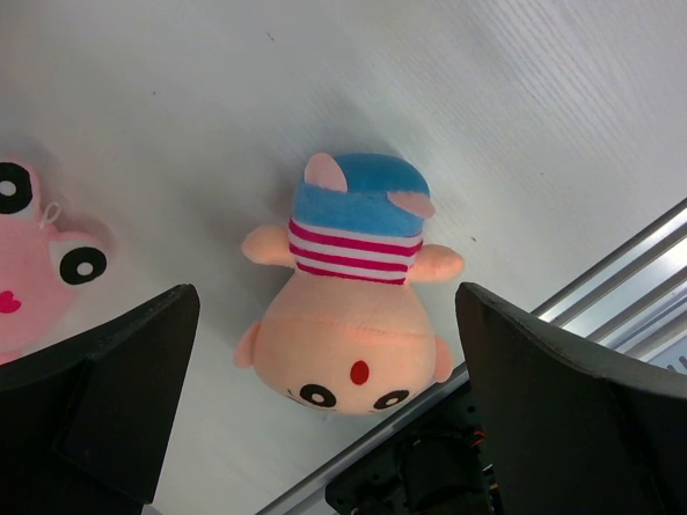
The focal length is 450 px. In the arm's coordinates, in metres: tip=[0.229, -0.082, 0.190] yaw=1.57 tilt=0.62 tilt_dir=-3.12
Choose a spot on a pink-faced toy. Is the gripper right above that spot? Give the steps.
Pink-faced toy: pixel (345, 341)
Where the gripper would land: (331, 224)
Offset right in the picture ≈ 0.008 m
Offset up in the picture ≈ -0.062 m
Picture right, in the arm's axes = (cos(yaw), sin(yaw)) = (cos(1.57), sin(1.57)) = (0.001, 1.000)
Picture up, in the arm's axes = (-sin(yaw), cos(yaw)) = (-1.000, 0.001)
Move = offset right · picture right + offset up · picture up = 0.008 · (0.001, 1.000) + (-0.062) · (-1.000, 0.001) = (0.062, 0.008) m
New position = tip + move = (0.229, -0.082) + (0.062, 0.008) = (0.291, -0.074) m
Distance to move = √(0.062² + 0.008²) = 0.063 m
Lined up (within 0.02 m)? 0.063 ≥ 0.02, so no
